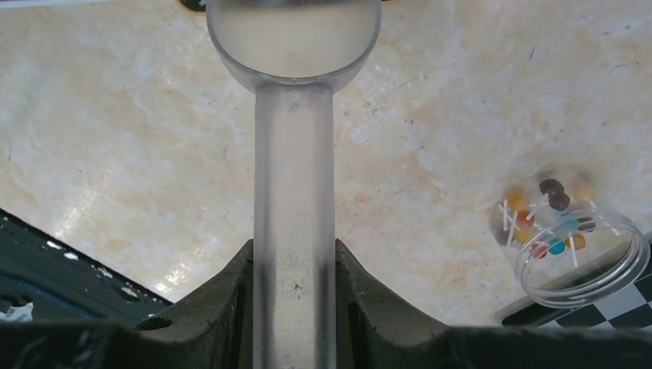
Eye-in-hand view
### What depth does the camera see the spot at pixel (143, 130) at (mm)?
268 millimetres

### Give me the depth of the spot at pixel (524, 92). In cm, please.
26.7 centimetres

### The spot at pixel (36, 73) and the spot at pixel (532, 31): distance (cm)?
32.0 centimetres

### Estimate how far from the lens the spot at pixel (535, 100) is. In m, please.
0.271 metres

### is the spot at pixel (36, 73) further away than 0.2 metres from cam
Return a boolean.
true

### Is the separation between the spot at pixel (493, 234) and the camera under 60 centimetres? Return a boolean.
true

